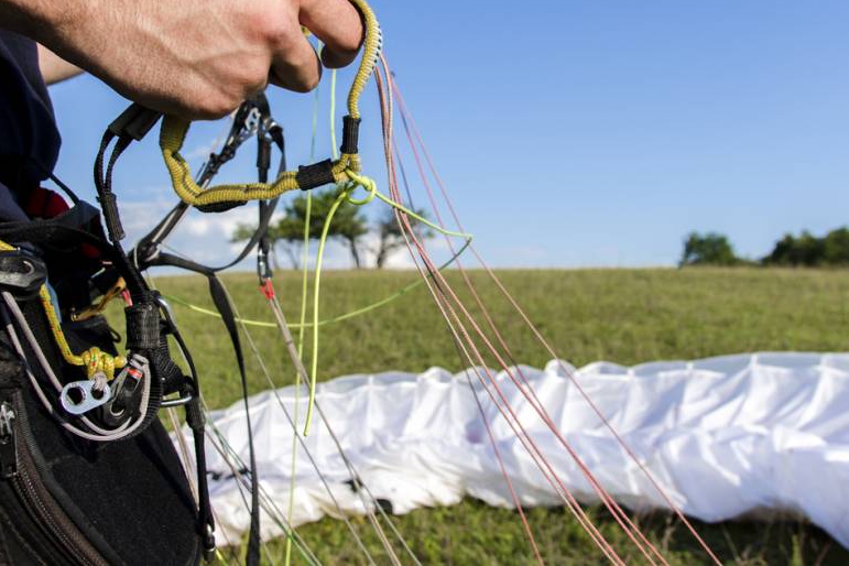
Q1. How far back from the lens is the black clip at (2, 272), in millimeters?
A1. 405 mm.

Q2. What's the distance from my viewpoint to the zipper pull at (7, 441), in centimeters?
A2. 42.7 cm.

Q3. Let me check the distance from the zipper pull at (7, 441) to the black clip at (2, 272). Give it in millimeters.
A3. 79 mm.

